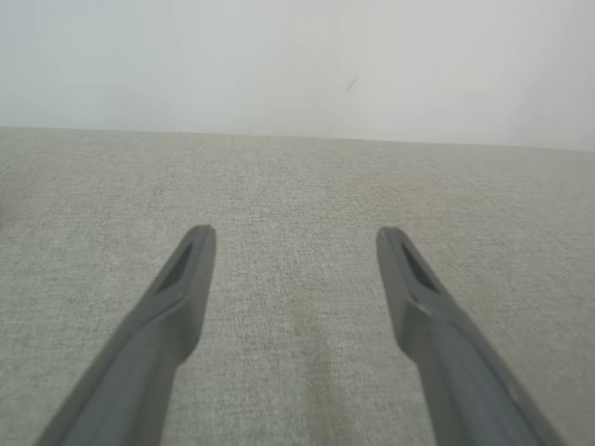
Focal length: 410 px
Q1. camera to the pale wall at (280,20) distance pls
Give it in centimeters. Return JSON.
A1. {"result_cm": 45}

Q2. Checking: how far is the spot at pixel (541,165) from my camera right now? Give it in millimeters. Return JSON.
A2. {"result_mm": 352}

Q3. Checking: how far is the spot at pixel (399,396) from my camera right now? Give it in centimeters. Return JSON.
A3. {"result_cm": 14}

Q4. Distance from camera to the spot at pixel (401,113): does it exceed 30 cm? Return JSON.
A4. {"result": true}

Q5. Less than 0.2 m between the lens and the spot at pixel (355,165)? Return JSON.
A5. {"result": false}

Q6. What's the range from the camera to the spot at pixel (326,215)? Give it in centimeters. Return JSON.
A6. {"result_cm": 22}

